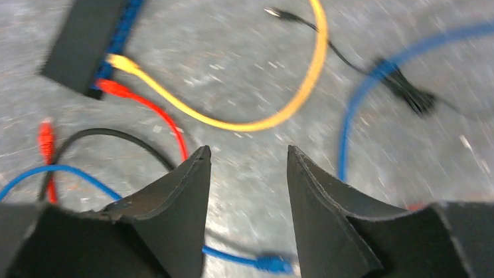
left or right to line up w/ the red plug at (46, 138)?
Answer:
Left.
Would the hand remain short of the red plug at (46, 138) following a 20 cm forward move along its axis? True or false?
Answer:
False.
